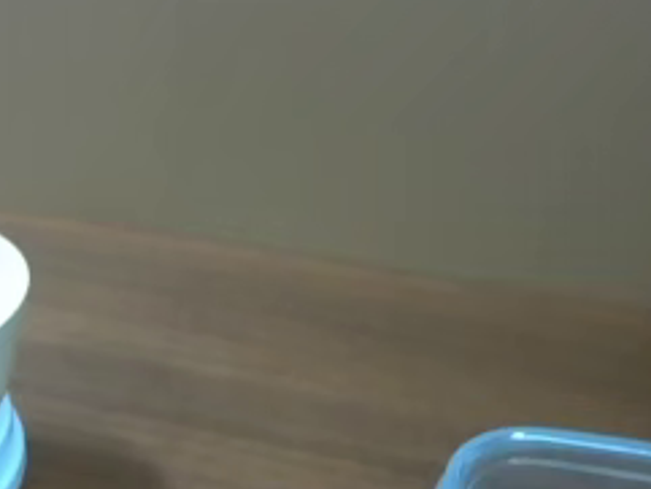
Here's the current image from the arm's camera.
What's the depth to the point at column 6, row 120? 0.648 m
What's the range from the camera to the point at column 625, row 322? 0.592 m
For my depth test, please say which of the point at column 579, row 441 and the point at column 139, row 471 is the farther object. the point at column 139, row 471
What distance separates the point at column 41, row 460 from the point at column 1, row 444? 0.047 m
Which is nearer to us in this shot, the point at column 1, row 444 or the point at column 490, row 249? the point at column 1, row 444
Estimate the distance between the camera and the point at column 41, row 460. 0.402 m
